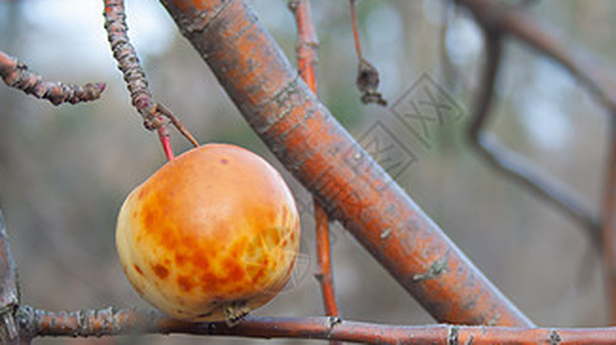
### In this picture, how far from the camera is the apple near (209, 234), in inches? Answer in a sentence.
In camera coordinates, the apple near (209, 234) has a depth of 11.9 inches.

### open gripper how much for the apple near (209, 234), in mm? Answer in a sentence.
To grasp the apple near (209, 234), the gripper must open about 49 millimetres.

